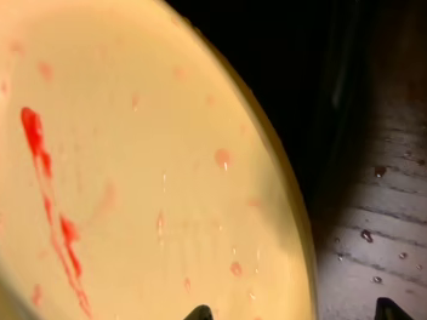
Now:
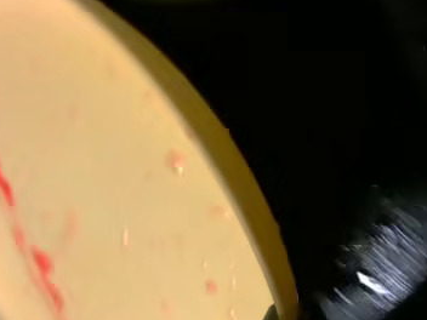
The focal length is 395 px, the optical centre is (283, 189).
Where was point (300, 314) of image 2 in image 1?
on the gripper
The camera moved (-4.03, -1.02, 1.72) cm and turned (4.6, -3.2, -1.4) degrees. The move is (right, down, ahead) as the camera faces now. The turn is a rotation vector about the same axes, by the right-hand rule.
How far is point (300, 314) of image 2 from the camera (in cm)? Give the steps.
In image 1: it moves with the camera, so can't triangulate
Estimated depth ≈ 8.5 cm
